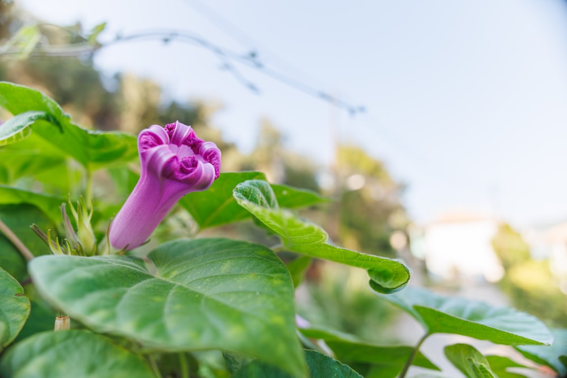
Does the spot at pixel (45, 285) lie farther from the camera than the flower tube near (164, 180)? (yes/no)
No

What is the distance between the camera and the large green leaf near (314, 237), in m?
0.172 meters

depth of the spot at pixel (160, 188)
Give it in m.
0.190 meters

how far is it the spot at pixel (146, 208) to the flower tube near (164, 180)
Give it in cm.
1.8 centimeters

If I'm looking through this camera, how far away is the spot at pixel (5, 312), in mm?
158 millimeters

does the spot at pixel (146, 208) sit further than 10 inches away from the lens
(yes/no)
No

